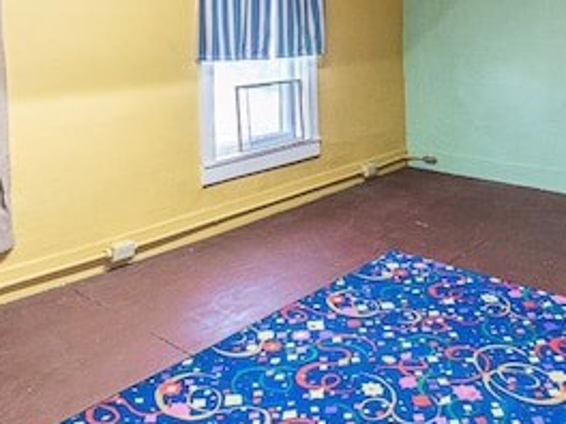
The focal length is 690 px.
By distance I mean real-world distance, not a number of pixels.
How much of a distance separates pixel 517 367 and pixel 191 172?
2.35m

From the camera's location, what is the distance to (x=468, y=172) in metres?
6.11

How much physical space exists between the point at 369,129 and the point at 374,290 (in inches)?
101

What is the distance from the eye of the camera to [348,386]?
8.99ft

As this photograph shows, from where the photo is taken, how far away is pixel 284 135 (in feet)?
17.1

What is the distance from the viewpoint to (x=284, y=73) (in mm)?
5137

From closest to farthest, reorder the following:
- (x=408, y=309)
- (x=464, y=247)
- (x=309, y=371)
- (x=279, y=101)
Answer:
1. (x=309, y=371)
2. (x=408, y=309)
3. (x=464, y=247)
4. (x=279, y=101)

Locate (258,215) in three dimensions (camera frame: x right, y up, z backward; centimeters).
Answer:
(-18, -1, -496)

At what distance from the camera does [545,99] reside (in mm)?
5496

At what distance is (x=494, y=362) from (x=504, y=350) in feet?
0.44

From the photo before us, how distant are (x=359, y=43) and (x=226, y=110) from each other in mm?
1555

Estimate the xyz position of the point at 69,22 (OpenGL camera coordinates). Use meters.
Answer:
(-1.15, 1.02, -3.56)

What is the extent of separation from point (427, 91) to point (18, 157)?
3.90 metres

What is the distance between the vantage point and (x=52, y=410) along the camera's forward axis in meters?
2.63

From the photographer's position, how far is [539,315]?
10.9 ft

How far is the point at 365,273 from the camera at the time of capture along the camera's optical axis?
154 inches

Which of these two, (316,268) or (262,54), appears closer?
(316,268)

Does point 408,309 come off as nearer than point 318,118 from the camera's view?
Yes

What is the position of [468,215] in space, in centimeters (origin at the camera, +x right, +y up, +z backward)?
(131, 0, -495)

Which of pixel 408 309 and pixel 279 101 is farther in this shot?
pixel 279 101

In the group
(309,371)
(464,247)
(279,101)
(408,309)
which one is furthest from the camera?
(279,101)

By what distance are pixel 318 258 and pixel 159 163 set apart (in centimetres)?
112

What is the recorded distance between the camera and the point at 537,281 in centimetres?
376
